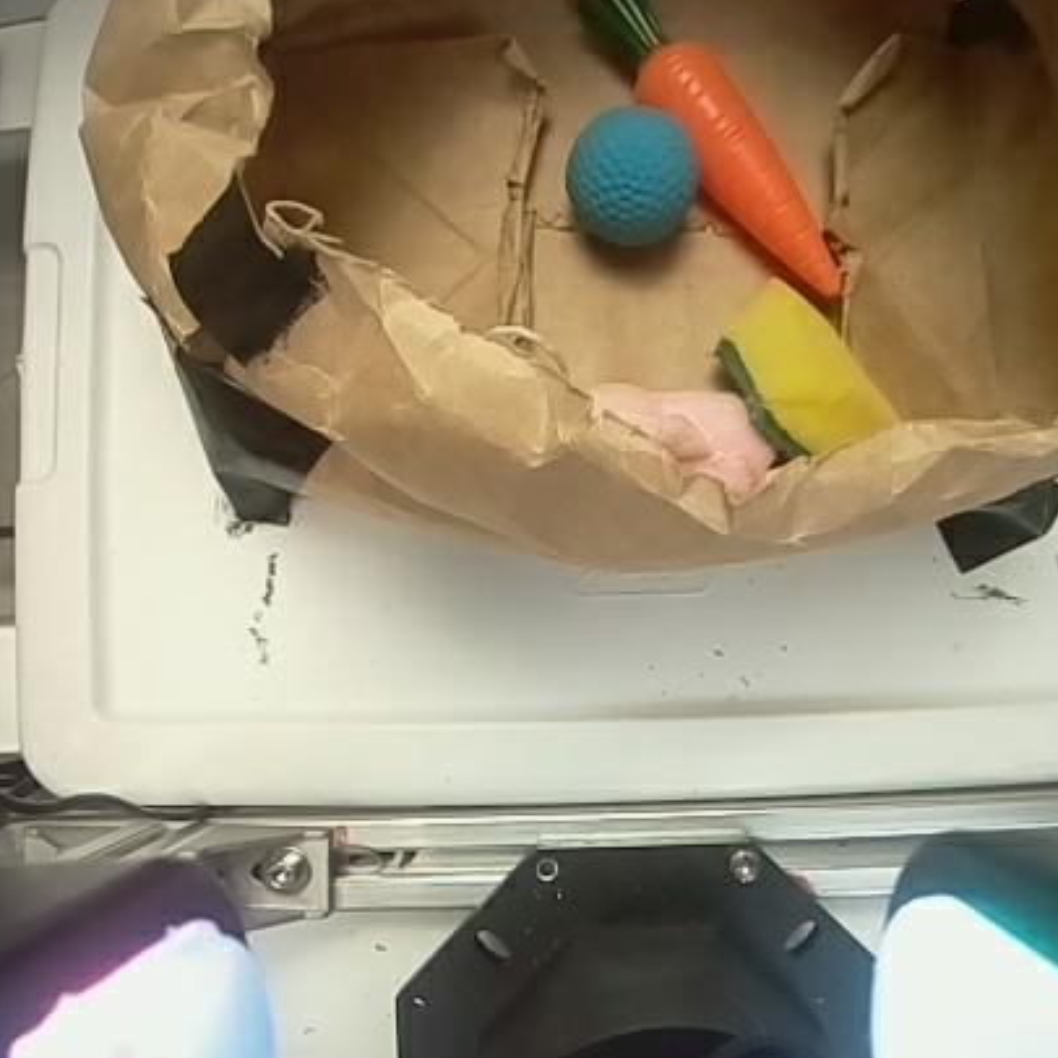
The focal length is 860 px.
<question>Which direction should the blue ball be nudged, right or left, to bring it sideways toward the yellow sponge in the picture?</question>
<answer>right</answer>
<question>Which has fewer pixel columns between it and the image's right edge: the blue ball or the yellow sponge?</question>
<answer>the yellow sponge</answer>
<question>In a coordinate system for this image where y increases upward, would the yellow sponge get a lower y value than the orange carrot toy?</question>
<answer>yes</answer>
